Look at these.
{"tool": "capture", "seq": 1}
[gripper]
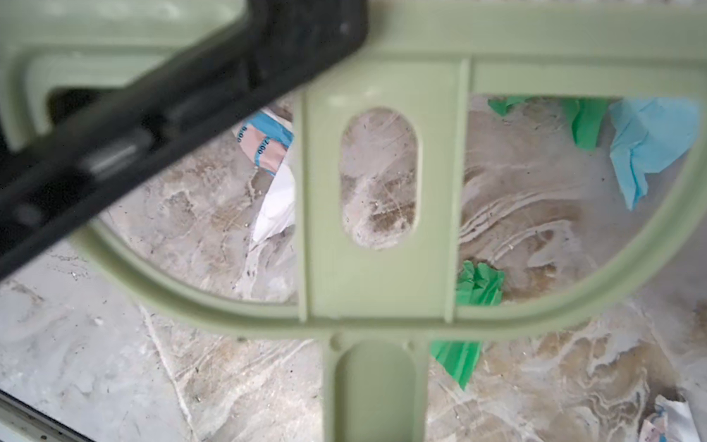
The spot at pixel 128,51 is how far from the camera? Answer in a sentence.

Looking through the camera, the spot at pixel 128,51 is about 6.8 cm away.

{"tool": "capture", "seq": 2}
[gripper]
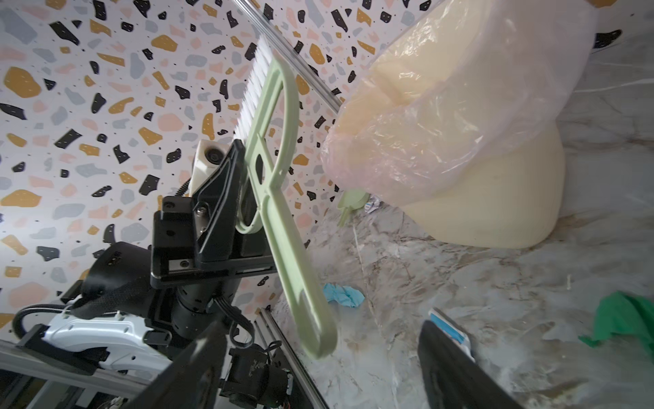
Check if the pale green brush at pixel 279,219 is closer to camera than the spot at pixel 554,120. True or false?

true

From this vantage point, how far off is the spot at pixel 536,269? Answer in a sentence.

Along the camera's viewing axis, the spot at pixel 536,269 is 29.1 cm out.

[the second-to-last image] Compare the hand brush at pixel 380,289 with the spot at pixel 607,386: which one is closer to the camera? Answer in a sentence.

In the comparison between the hand brush at pixel 380,289 and the spot at pixel 607,386, the closer to the camera is the hand brush at pixel 380,289.

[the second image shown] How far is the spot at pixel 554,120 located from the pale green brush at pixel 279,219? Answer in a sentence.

The pale green brush at pixel 279,219 lies at a distance from the spot at pixel 554,120 of about 23.6 cm.

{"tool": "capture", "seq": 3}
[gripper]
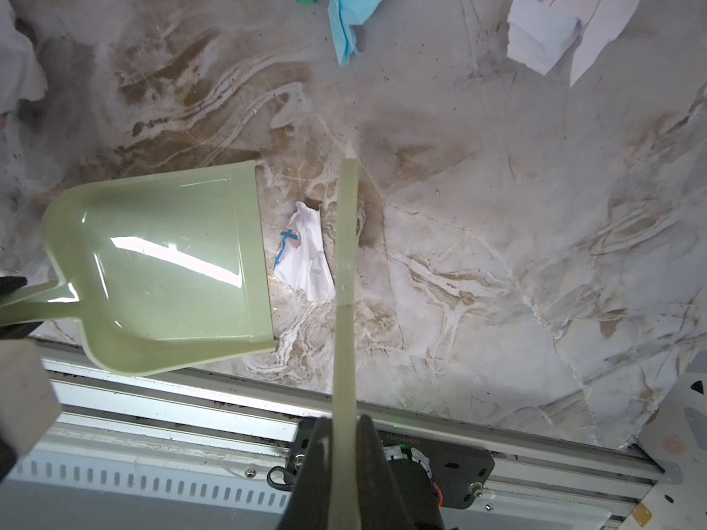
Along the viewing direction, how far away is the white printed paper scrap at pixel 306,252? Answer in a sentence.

The white printed paper scrap at pixel 306,252 is at a depth of 21.6 cm.

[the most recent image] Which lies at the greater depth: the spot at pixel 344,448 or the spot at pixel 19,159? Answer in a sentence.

Of the spot at pixel 344,448 and the spot at pixel 19,159, the one sitting further away is the spot at pixel 19,159.

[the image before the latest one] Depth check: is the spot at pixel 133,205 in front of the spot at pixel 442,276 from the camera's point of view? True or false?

false

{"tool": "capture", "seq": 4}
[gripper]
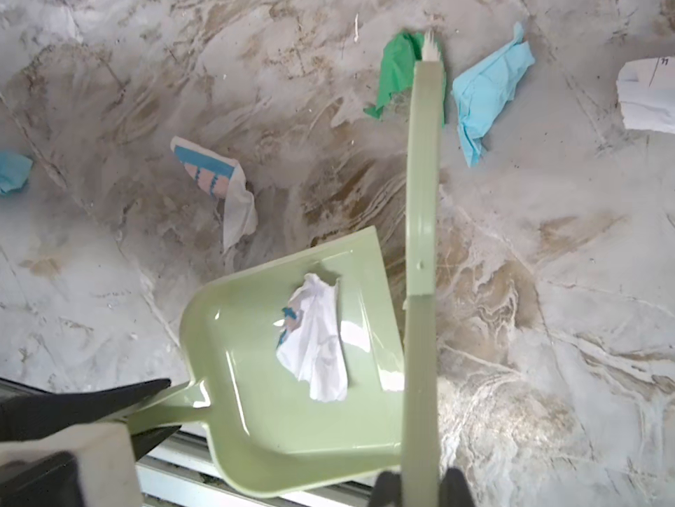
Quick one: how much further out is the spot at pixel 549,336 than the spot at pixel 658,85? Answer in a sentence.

With the spot at pixel 658,85 set to zero depth, the spot at pixel 549,336 sits at 5.3 cm.

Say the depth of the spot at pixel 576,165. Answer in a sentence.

The camera sees the spot at pixel 576,165 at a depth of 28.7 cm.

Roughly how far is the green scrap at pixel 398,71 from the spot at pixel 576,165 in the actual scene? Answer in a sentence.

A string stretched from the green scrap at pixel 398,71 to the spot at pixel 576,165 would measure 13.2 cm.

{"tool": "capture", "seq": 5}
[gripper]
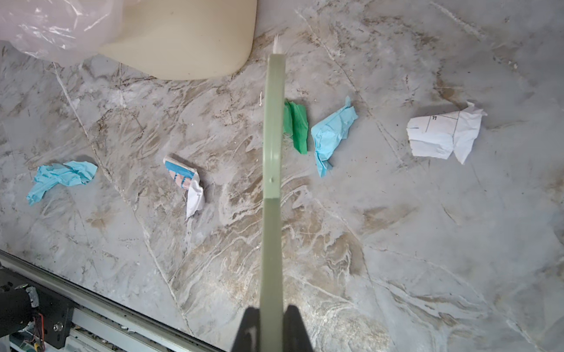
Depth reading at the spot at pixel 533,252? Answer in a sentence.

Along the camera's viewing axis, the spot at pixel 533,252 is 28.5 cm out.

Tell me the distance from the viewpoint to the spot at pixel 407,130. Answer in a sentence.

The estimated depth of the spot at pixel 407,130 from the camera is 32.4 cm.

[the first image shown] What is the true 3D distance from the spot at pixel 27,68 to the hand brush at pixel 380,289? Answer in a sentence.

Between the spot at pixel 27,68 and the hand brush at pixel 380,289, the distance is 6.0 cm.

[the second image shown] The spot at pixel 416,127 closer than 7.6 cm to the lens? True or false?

false

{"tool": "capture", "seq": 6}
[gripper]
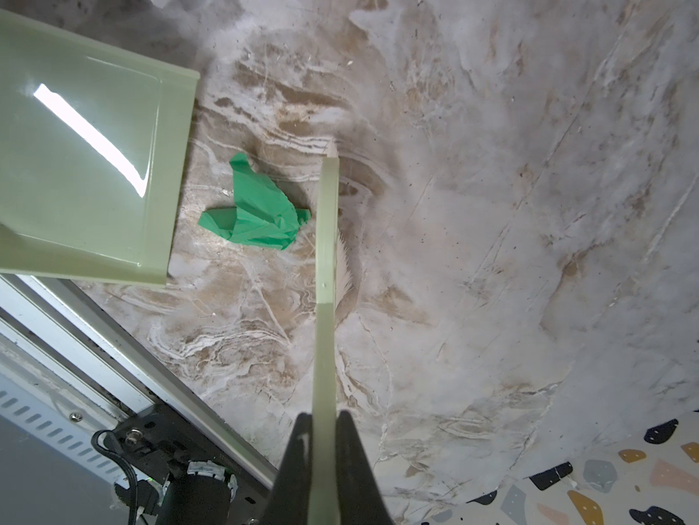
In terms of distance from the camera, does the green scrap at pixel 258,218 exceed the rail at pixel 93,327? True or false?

false

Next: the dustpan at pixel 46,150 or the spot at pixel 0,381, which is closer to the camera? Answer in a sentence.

Of the two, the dustpan at pixel 46,150 and the spot at pixel 0,381, the one nearest the camera is the dustpan at pixel 46,150.

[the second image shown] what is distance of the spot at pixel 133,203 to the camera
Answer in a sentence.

Relative to the camera, the spot at pixel 133,203 sits at a depth of 63.5 cm.

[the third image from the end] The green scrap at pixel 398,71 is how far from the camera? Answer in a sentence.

From the look of it, the green scrap at pixel 398,71 is 30.2 cm from the camera.

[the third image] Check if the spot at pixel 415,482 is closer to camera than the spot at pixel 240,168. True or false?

false

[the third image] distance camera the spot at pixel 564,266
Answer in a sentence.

From where the picture was taken, the spot at pixel 564,266 is about 24.4 cm away.

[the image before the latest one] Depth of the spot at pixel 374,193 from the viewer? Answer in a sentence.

The distance between the camera and the spot at pixel 374,193 comes out to 33.2 cm.

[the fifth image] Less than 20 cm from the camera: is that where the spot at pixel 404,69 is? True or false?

false

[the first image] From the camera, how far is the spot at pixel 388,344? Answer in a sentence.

The scene depth at the spot at pixel 388,344 is 8.0 cm.

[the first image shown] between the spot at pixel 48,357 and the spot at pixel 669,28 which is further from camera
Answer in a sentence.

Of the spot at pixel 48,357 and the spot at pixel 669,28, the one sitting further away is the spot at pixel 48,357.

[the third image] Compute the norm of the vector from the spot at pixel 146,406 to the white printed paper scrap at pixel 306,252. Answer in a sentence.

The real-world distance between the spot at pixel 146,406 and the white printed paper scrap at pixel 306,252 is approximately 18.6 cm.

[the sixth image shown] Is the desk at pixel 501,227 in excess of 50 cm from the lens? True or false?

false

